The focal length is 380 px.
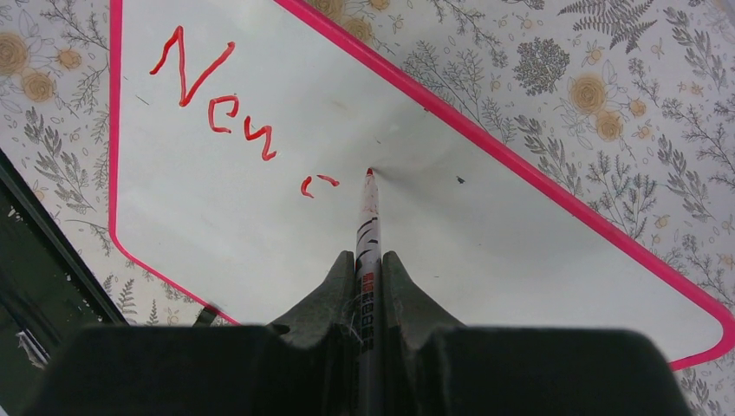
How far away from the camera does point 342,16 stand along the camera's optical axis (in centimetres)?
37.2

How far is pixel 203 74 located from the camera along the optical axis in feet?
0.630

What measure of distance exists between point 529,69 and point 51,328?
542 millimetres

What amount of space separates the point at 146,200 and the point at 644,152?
0.480 metres

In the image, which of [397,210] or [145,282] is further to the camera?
[145,282]

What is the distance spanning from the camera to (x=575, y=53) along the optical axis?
0.391 metres

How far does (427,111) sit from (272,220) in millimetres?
129

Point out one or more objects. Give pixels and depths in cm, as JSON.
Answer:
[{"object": "marker", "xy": [367, 217], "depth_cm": 15.5}]

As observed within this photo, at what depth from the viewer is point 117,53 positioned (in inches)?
7.92

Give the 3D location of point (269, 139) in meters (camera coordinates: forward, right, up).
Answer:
(0.203, -0.055, 0.040)

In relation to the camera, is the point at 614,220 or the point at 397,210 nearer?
the point at 397,210

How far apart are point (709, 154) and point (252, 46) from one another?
48.5 cm

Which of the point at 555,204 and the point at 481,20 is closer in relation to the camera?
the point at 555,204

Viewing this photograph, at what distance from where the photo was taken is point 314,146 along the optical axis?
0.640 feet

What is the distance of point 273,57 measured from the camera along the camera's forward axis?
17.1 cm

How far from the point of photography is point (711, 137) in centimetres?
40.5

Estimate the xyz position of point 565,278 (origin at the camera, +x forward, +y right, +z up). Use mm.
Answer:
(187, 98, -33)

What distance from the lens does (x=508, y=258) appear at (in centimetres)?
19.5
